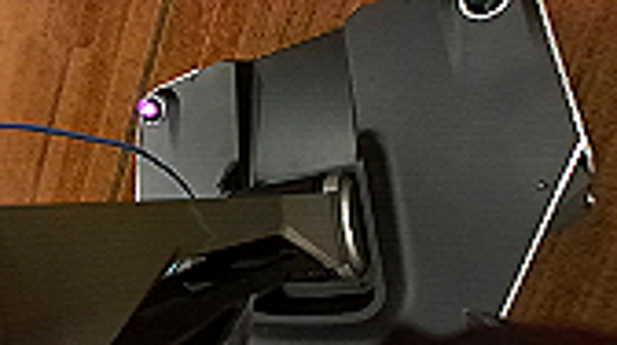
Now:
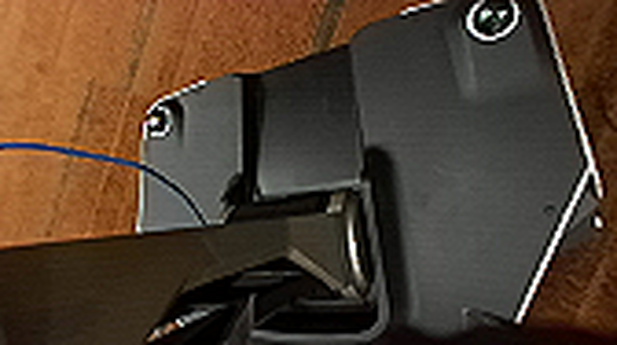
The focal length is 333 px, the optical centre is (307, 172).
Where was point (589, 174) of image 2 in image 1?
[581, 148]
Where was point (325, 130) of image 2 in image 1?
[319, 114]
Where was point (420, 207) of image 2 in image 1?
[414, 187]
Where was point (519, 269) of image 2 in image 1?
[513, 246]
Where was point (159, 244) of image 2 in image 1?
[149, 213]
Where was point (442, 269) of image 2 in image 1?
[436, 248]
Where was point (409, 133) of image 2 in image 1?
[402, 114]
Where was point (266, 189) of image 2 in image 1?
[262, 174]
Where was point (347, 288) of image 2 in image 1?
[343, 266]
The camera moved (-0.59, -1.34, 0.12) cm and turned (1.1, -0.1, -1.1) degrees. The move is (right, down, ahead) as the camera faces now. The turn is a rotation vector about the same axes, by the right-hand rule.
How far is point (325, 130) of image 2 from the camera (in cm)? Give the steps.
Match in image 1: (319, 114)
Lens distortion: small
Without the rotation = (319, 114) rotated by (-1.1, 0.1, 1.1) degrees = (321, 121)
Shift in y = 121 - 130 = -9 px, too small to triangulate
Depth ≈ 50.3 cm
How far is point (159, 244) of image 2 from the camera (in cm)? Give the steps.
Match in image 1: (149, 213)
Lens distortion: small
Without the rotation = (149, 213) rotated by (-1.1, 0.1, 1.1) degrees = (149, 216)
Shift in y = 216 - 244 = -28 px
Pixels from centre = 216 - 172 = 44 px
Depth = (focal length * move down - pixels from centre * move ahead) / shift = (333 * (-1.34) - 44 * 0.12) / (-28) = (-446.22 - 5.28) / (-28) = -451.5 / (-28) = 16.1 cm
